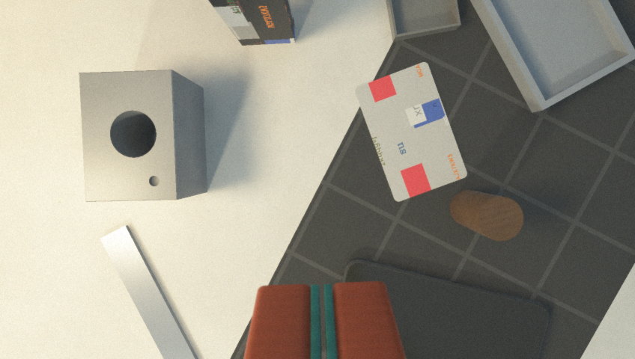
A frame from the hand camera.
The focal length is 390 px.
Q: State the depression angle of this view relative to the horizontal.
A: 87 degrees
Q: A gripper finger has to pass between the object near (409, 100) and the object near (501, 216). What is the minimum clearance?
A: 0.009m
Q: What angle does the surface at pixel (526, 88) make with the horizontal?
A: 89 degrees
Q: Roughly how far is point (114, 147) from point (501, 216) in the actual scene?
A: 0.226m
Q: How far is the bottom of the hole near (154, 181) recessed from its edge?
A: 0.003m
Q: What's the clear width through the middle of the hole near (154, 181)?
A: 0.006m
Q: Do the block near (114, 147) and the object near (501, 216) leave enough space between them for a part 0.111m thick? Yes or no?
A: Yes
